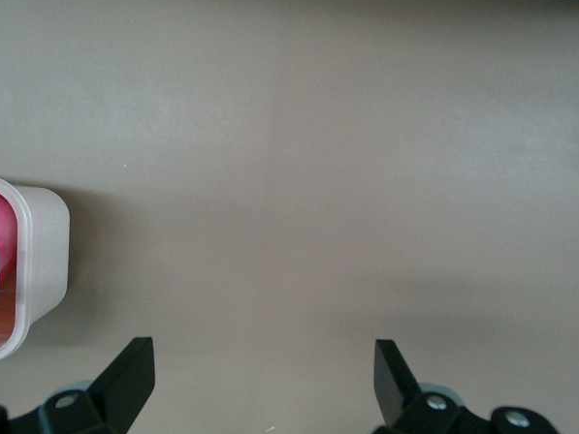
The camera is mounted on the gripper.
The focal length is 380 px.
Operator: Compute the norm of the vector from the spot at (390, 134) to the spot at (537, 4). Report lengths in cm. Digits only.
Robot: 30.1
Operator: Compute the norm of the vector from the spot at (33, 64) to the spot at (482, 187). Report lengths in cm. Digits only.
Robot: 72.7
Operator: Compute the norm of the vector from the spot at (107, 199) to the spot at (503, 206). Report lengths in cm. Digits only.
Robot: 63.4
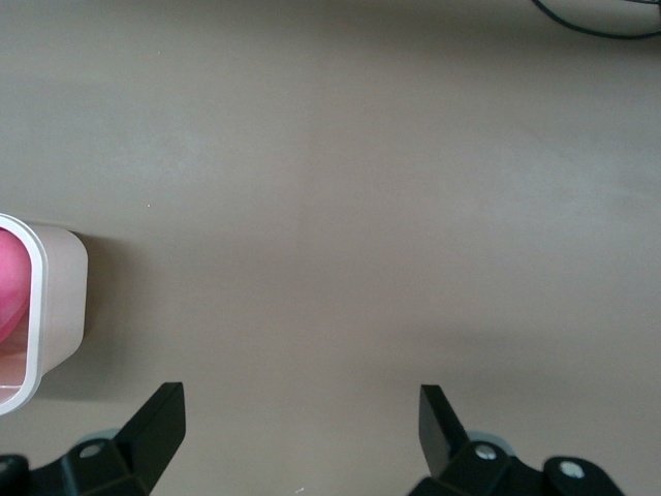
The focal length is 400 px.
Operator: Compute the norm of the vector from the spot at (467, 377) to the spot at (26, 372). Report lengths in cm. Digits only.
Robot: 59.1
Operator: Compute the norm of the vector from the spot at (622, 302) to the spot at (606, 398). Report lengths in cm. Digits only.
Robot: 15.5
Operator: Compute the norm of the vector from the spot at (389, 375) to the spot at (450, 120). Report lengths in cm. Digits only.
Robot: 39.7
